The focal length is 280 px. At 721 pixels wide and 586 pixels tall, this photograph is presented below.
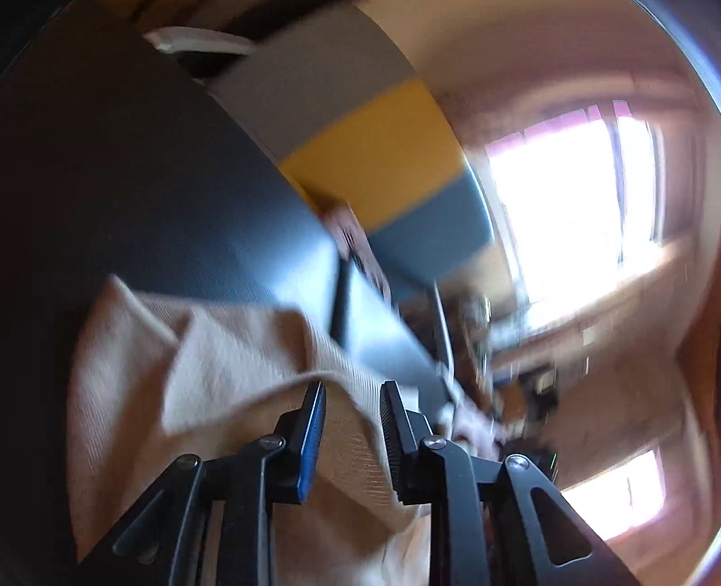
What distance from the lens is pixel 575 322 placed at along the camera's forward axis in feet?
4.55

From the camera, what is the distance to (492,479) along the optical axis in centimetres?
5.9

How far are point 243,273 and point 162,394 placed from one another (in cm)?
13.3

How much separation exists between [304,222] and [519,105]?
38.06 inches

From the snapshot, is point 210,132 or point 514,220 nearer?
point 210,132

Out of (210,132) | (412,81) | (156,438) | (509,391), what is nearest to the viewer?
(156,438)

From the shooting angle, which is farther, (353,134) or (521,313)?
(521,313)

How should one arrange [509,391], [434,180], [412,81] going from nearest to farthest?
1. [412,81]
2. [434,180]
3. [509,391]

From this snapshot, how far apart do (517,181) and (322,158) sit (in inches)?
37.31

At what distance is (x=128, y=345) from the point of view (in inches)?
4.57

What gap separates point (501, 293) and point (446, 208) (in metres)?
0.89

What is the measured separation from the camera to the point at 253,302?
22.8 centimetres

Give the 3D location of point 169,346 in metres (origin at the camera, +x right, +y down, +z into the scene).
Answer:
(-0.115, 0.030, 0.137)

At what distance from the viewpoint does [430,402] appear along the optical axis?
1.659 feet

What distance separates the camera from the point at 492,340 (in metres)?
1.42

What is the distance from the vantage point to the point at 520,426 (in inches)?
76.10

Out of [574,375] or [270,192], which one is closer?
[270,192]

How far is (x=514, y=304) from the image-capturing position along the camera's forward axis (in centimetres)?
162.0

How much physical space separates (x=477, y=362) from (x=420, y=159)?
3.393 feet

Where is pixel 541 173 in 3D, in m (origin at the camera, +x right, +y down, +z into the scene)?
(0.899, -0.610, 1.086)

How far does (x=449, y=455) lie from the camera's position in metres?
0.07

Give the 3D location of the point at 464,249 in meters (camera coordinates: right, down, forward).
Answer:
(0.405, -0.173, 1.038)

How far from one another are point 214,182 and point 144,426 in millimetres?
225
